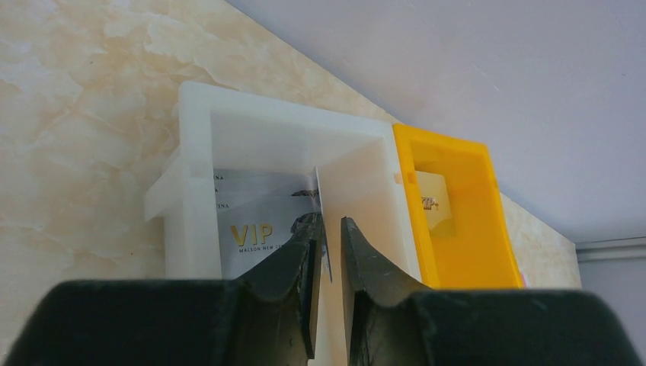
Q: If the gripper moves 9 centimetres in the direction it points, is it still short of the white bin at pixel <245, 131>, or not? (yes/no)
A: no
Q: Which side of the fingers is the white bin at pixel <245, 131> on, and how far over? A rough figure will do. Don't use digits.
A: left by four centimetres
